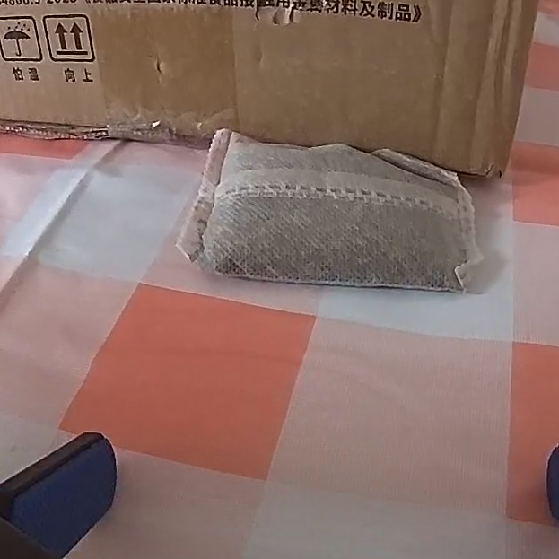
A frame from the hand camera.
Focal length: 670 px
- Left or right: which way does the grey pouch travel to reach the cardboard box at pixel (231, 53) in this shot?
- left
- In the image, should the grey pouch move up or down to reach the cardboard box at pixel (231, 53)?
- up
